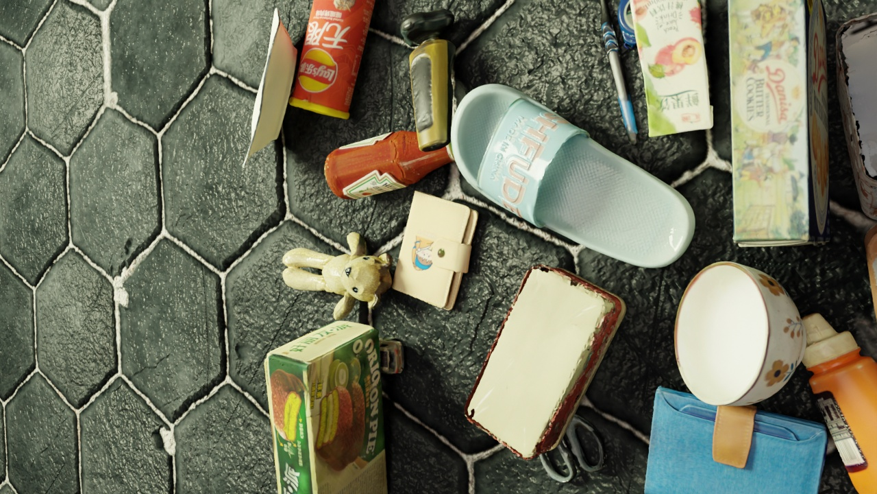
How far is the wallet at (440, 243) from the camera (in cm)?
68.7
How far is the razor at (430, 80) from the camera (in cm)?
64.3
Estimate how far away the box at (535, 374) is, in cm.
58.6
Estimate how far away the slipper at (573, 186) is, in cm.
57.0
